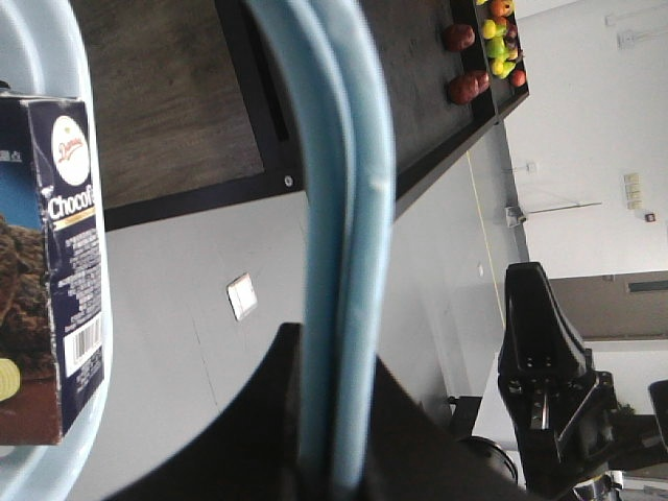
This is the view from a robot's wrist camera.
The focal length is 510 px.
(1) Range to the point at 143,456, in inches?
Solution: Looks like 46.5 in.
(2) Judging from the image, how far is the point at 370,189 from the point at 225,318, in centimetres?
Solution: Looks like 146.1 cm.
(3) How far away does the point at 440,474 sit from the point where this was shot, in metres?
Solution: 0.064 m.
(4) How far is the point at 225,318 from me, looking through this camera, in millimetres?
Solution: Its depth is about 1482 mm.
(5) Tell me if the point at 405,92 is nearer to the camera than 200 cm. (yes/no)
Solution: yes
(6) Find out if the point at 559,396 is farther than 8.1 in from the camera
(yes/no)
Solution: yes
